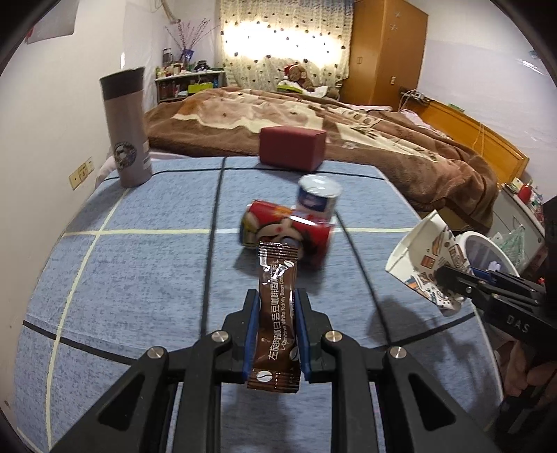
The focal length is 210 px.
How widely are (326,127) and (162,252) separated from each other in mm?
839

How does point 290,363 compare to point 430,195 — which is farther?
point 430,195

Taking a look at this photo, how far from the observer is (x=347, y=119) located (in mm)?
1012

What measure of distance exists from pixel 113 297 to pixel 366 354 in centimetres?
21.5

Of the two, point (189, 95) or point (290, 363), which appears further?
point (189, 95)

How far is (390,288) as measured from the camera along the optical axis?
0.203m

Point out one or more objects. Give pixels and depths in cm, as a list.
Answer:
- blue checked cloth (139, 265): 19.3 cm
- grey tumbler (127, 129): 23.1 cm
- maroon box (292, 148): 32.6 cm
- brown coffee sachet (277, 313): 11.3 cm

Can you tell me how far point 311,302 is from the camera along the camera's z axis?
186mm

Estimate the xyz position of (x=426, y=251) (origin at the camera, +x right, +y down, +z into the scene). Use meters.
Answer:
(0.129, 0.009, 0.151)

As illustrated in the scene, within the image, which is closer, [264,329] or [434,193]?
[264,329]

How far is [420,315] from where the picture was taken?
0.179 metres

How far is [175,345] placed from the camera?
144 mm

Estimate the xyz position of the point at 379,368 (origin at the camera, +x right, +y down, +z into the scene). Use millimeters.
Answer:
(38, 46, 61)

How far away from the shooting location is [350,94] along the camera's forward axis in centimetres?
191.8

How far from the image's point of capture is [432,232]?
0.148 meters

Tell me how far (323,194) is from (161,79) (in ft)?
7.752

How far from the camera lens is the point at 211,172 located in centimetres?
33.6

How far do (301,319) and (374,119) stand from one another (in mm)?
1292
